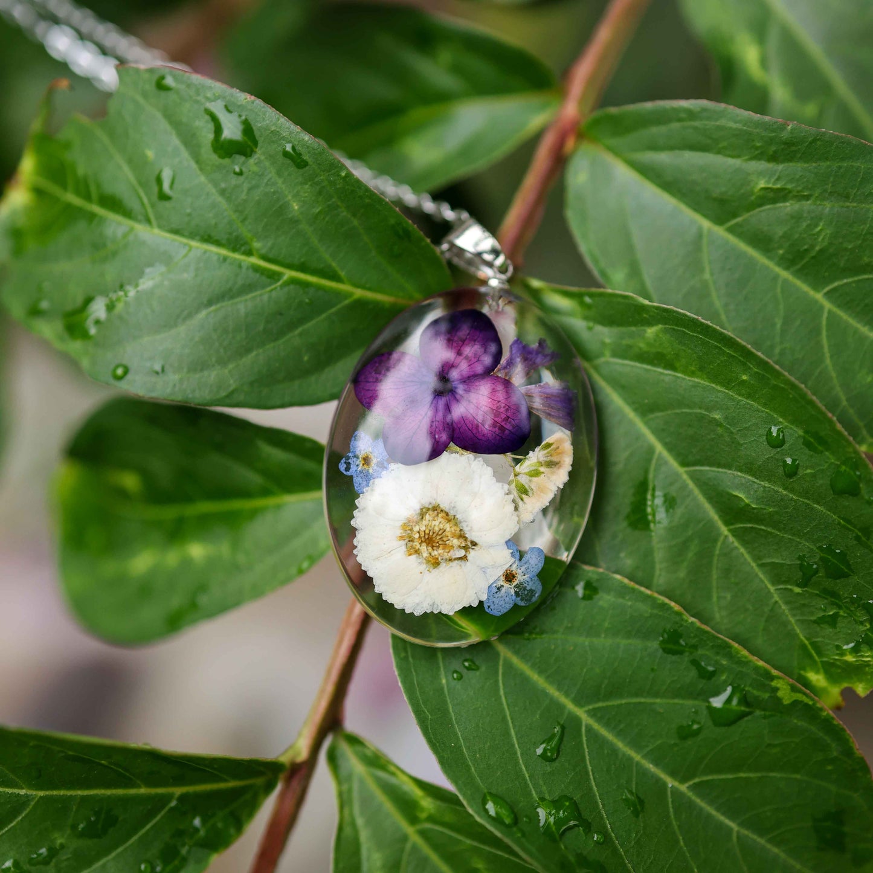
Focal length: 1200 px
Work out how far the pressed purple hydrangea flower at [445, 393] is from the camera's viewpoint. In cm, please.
13 cm
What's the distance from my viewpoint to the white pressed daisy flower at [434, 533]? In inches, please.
5 in
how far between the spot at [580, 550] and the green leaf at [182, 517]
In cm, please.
7 cm
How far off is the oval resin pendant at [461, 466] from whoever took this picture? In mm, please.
127 mm
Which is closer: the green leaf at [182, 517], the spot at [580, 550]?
the spot at [580, 550]
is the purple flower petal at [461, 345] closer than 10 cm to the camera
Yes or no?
no
